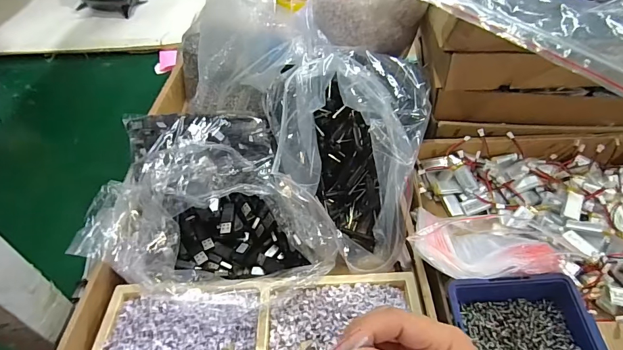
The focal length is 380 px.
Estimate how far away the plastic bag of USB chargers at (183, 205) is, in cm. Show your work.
Opposite edges: (68, 248), (334, 224)
Physical span ≈ 29.7 cm
Span in the image = √((334 − 68)² + (248 − 224)²) = 267 px
Distance = focal length × physical span ÷ span in the image = 380 × 29.7 ÷ 267 = 42.3 cm
